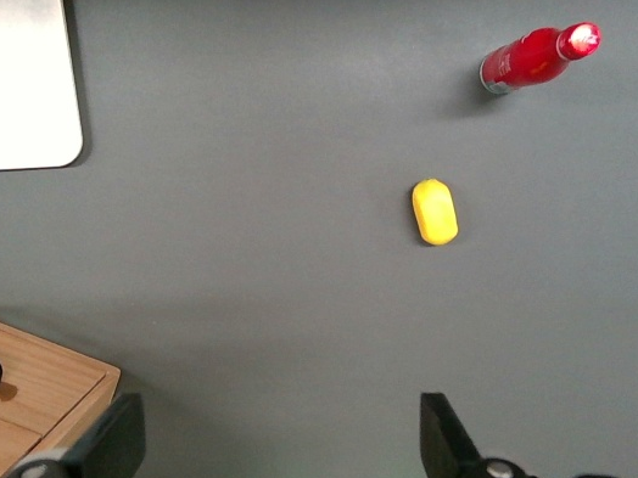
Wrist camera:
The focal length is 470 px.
What depth would a depth sensor at the camera report for pixel (157, 301) in cm? 62.1
Pixel (320, 471) from pixel (636, 23), distance in cm? 71.2
Camera distance of pixel (320, 471) in cm? 67.4
For this image, determine the depth of pixel (609, 174). Answer in cm. 60.0
Can you tell how far pixel (163, 172) is from the camera in cm? 59.0
If I'm looking through this camera, how far away is pixel (318, 110) in cm? 57.9
Camera distance of pixel (636, 23) in cm? 56.6
